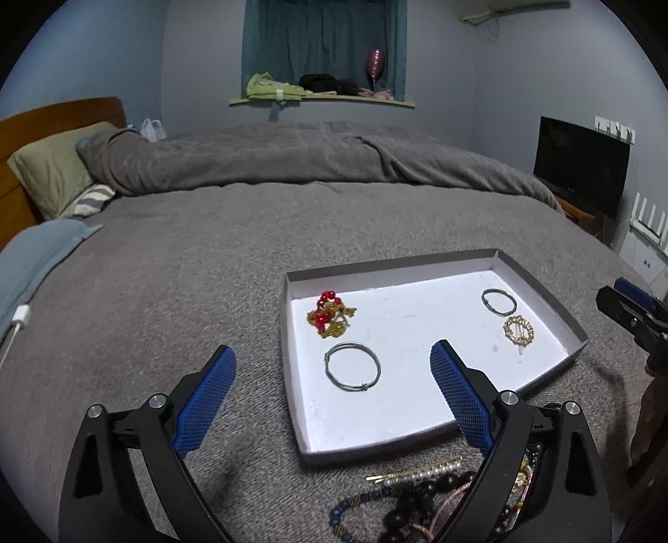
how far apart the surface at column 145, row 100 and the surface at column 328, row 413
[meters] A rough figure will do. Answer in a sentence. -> In the real scene, the surface at column 145, row 100 and the surface at column 328, row 413 are separated by 2.31 m, point to point.
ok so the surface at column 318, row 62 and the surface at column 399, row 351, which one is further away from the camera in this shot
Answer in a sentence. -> Checking the surface at column 318, row 62 against the surface at column 399, row 351, the farther from the camera turns out to be the surface at column 318, row 62.
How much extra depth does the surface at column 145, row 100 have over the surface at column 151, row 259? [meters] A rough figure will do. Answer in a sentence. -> The camera's distance to the surface at column 145, row 100 is greater than its distance to the surface at column 151, row 259 by 0.88 m.
